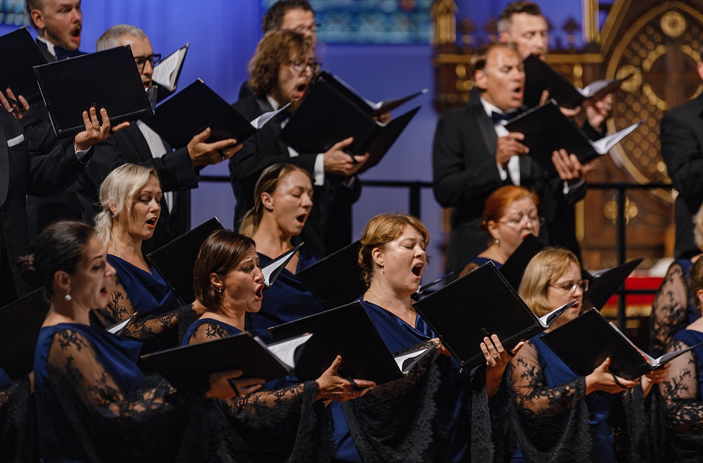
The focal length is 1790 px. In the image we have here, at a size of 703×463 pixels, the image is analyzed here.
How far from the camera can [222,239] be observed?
18.8 ft

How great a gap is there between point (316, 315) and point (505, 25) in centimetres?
525

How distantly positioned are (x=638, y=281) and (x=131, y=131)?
6.09 m

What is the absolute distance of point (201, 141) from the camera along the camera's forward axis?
686 centimetres

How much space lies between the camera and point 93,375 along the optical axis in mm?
4645

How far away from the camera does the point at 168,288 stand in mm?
6414

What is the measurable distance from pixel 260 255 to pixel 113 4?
5.02 meters

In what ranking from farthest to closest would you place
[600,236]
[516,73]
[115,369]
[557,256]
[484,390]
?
[600,236], [516,73], [557,256], [484,390], [115,369]

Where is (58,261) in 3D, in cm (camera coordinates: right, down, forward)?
(-78, 8, 477)

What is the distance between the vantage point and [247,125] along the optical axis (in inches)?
266

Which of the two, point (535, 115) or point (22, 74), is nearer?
point (22, 74)

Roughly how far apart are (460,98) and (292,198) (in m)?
7.38

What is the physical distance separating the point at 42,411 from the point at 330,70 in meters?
10.3

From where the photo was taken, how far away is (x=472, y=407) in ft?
19.5

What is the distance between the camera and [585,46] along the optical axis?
14437 millimetres

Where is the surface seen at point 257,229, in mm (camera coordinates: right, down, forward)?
(-390, -10, 7449)

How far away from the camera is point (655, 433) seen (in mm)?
6484

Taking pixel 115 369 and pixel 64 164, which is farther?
pixel 64 164

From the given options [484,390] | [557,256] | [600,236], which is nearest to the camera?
[484,390]

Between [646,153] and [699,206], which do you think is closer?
[699,206]

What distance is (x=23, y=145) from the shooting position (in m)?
6.23

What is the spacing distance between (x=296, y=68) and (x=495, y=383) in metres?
2.39

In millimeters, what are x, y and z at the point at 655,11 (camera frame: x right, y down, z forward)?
(2470, -1784, 14570)
